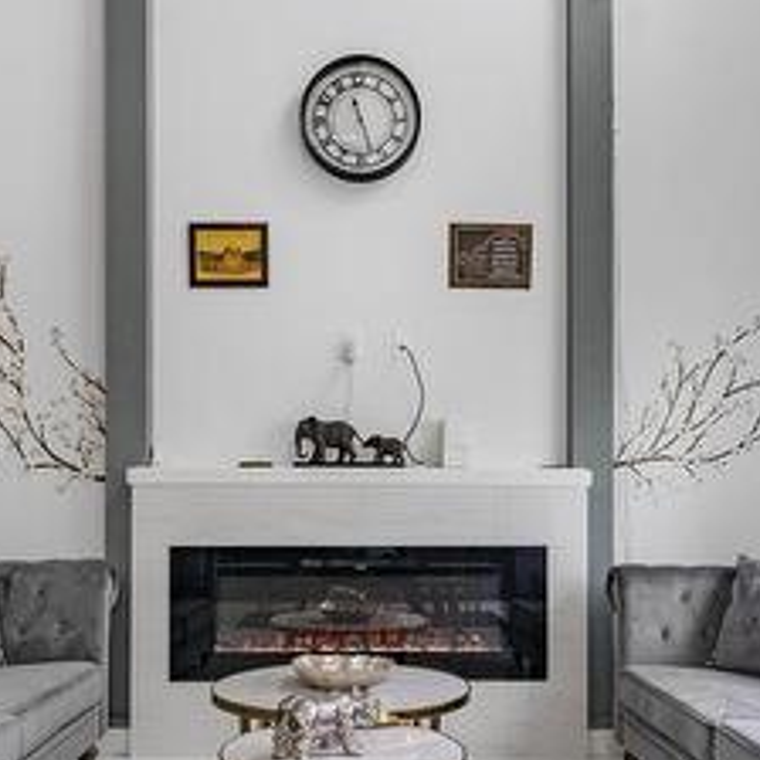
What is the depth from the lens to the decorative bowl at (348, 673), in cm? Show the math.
Opposite edges: (291, 667), (394, 667)
Physical span across the line of sight ≈ 30.3 cm
Span in pixels = 394 - 291 = 103 px
Focal length ≈ 970 px
Depth = focal length * physical span / span in pixels = 970 * 30.3 / 103 = 285.3 cm
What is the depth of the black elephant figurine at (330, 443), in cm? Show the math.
Opposite edges: (293, 441), (359, 441)
Physical span across the line of sight ≈ 27.4 cm
Span in pixels = 359 - 293 = 66 px
Depth = focal length * physical span / span in pixels = 970 * 27.4 / 66 = 402.7 cm
